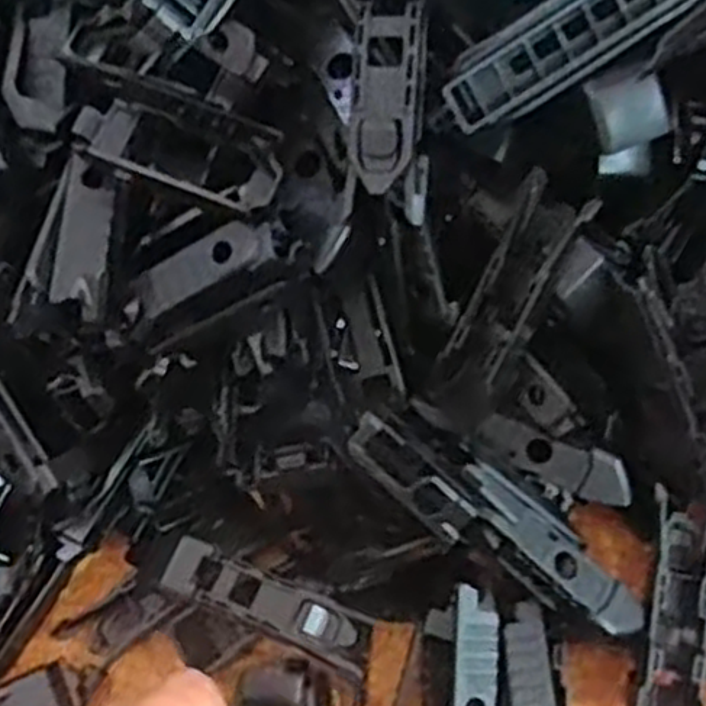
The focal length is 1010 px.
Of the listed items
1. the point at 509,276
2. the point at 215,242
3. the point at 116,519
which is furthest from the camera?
the point at 116,519

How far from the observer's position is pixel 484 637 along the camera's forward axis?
0.887 feet

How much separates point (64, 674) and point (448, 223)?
0.167 m

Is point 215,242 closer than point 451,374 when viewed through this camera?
Yes

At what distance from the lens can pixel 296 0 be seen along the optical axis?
0.261m

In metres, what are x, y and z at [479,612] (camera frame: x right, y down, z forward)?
(0.034, 0.070, 0.271)

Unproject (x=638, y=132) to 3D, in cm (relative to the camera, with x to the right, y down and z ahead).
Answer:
(6.9, -5.3, 24.2)

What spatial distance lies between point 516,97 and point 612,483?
0.110 meters

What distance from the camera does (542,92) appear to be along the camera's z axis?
0.781 feet

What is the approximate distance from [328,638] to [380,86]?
0.145m

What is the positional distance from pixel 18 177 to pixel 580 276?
0.148 m

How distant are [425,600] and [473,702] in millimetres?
30

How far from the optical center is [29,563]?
291 mm

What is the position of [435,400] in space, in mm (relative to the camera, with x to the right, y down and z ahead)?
(23, 13, 278)

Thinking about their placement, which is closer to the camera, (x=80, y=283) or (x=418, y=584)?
(x=80, y=283)

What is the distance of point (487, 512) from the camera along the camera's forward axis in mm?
262

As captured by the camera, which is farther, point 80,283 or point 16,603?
point 16,603

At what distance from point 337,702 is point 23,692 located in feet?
0.298

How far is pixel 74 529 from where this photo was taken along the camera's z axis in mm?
281

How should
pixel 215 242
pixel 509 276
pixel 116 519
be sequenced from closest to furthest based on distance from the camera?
pixel 215 242 < pixel 509 276 < pixel 116 519

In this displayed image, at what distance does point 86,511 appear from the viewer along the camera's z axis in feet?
0.924

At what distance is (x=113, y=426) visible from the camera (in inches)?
11.13

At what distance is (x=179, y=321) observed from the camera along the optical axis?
25.1 cm
